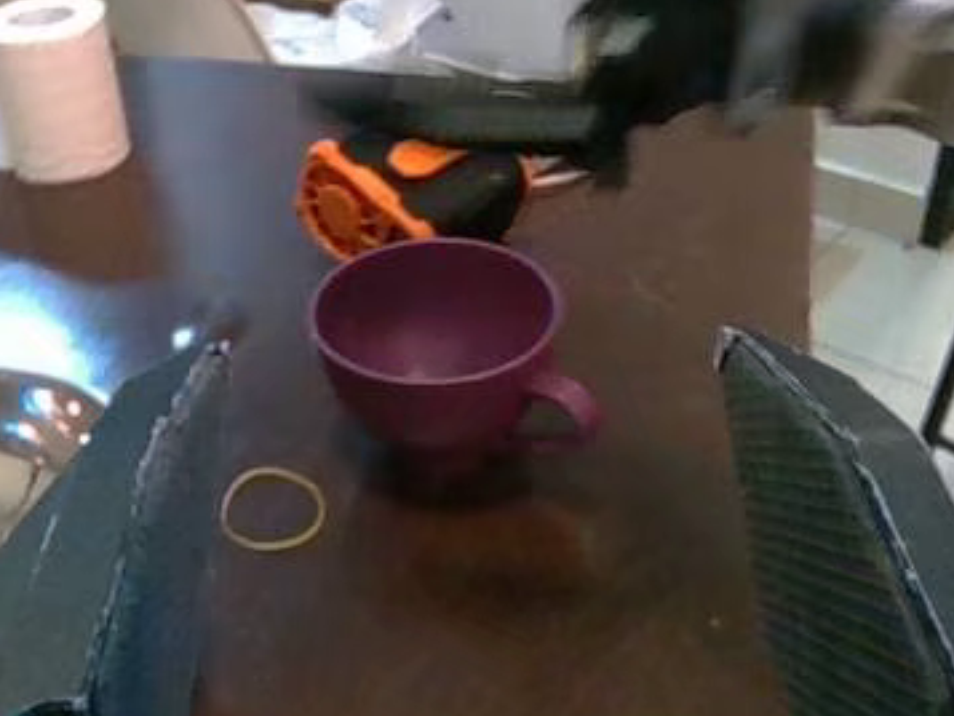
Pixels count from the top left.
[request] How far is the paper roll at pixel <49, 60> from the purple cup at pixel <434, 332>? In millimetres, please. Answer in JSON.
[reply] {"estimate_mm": 308}
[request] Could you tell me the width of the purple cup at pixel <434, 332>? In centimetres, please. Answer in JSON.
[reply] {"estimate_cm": 8.7}
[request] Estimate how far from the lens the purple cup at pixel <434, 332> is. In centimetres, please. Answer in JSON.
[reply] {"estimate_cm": 46.5}
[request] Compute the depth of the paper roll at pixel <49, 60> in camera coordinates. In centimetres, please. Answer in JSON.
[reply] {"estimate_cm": 63.3}
